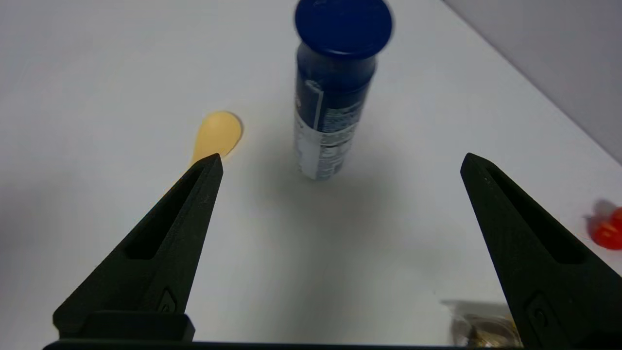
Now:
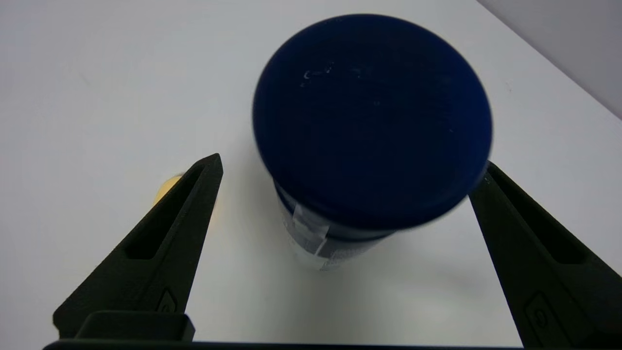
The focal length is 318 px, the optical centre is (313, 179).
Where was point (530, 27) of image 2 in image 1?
[488, 29]
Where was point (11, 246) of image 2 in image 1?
[94, 155]
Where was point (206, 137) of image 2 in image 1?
[236, 92]
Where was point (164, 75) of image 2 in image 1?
[206, 46]
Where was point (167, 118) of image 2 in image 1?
[208, 77]
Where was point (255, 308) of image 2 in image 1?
[267, 210]
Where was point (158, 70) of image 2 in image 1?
[202, 42]
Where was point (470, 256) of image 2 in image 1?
[427, 189]
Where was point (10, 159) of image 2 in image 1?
[93, 97]
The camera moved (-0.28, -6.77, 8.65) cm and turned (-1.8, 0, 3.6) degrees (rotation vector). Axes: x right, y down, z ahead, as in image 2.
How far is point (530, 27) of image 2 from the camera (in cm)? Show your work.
In image 1: (488, 29)
Lens distortion: small
Without the rotation = (488, 29) rotated by (1.8, 0, -3.6) degrees = (481, 6)
Disparity in x = 481 - 530 = -49 px
Pixels from centre = 481 - 313 = 168 px
Depth = (focal length × move right - pixels from centre × move ahead) / disparity = (318 × (-0.28) - 168 × 8.65) / (-49) = (-89.04 - 1453.2) / (-49) = -1542.24 / (-49) = 31.5 cm
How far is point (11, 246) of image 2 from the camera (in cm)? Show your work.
In image 1: (94, 155)
Lens distortion: small
Without the rotation = (94, 155) rotated by (1.8, 0, -3.6) degrees = (92, 159)
Disparity in y = 159 - 246 = -87 px
Pixels from centre = 159 - 179 = -20 px
Depth = (focal length × move down - pixels from centre × move ahead) / disparity = (318 × (-6.77) - (-20) × 8.65) / (-87) = (-2152.86 - (-173)) / (-87) = -1979.86 / (-87) = 22.8 cm
